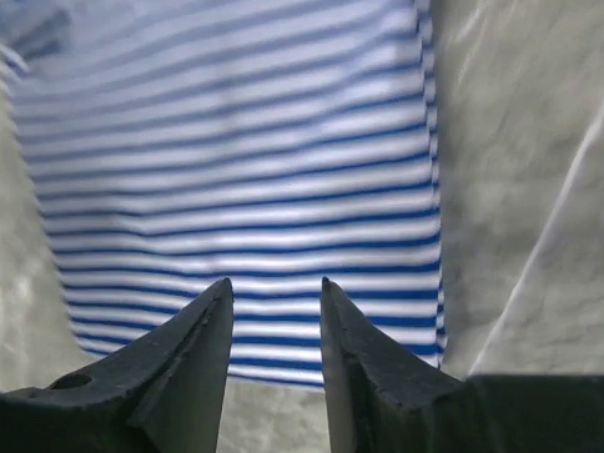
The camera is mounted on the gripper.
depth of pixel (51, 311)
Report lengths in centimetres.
29.8 centimetres

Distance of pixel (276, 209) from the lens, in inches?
7.9 inches

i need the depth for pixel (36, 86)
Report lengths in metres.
0.252 metres

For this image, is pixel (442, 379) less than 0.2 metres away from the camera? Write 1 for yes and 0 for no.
1

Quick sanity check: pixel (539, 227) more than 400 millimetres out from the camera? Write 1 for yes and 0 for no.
0

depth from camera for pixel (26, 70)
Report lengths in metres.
0.251 metres

